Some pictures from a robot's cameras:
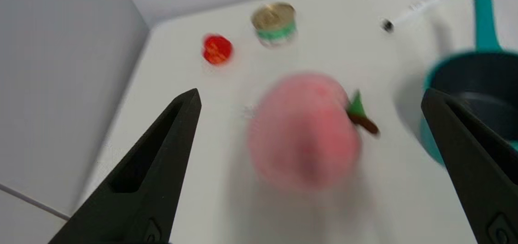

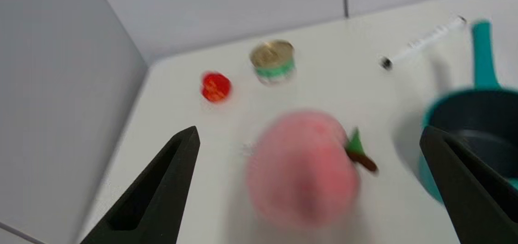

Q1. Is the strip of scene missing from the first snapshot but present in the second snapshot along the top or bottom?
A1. top

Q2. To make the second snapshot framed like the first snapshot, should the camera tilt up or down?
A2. down

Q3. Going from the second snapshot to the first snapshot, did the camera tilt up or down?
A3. down

